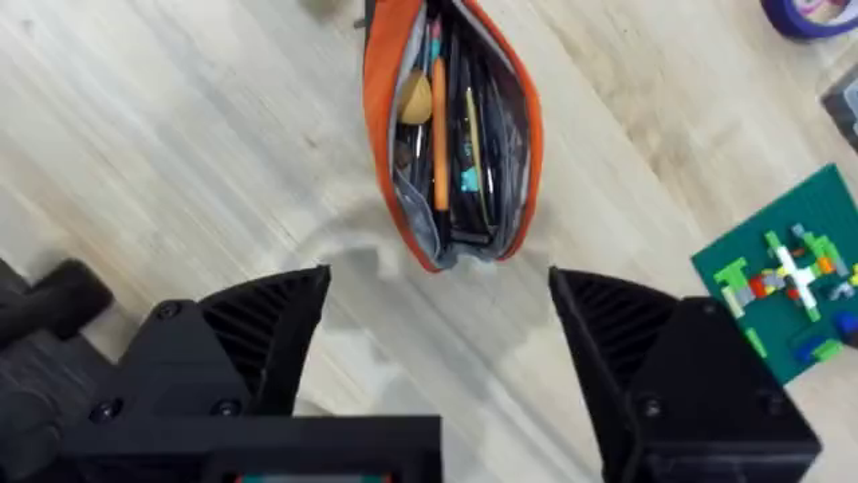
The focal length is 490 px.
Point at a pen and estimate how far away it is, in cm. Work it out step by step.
Position in the image: (439, 129)
Opposite edges: (438, 57), (441, 211)
Apparent size = √((441 − 438)² + (211 − 57)²) = 154 px
Real size ≈ 11.5 cm
Depth = focal length × real size / apparent size = 490 × 11.5 / 154 = 36.6 cm
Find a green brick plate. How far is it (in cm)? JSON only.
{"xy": [784, 274], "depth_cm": 43.9}
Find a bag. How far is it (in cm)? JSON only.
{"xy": [381, 94], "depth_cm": 31.1}
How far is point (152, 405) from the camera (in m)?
0.113
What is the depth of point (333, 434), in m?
0.100
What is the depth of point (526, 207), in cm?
32.9
